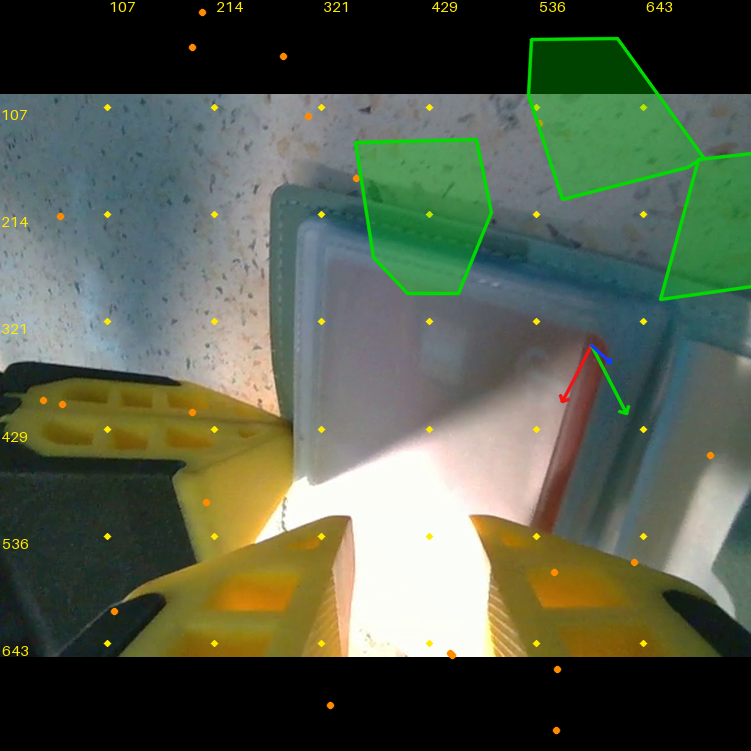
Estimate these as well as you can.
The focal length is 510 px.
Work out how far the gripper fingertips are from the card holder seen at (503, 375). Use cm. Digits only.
3.5
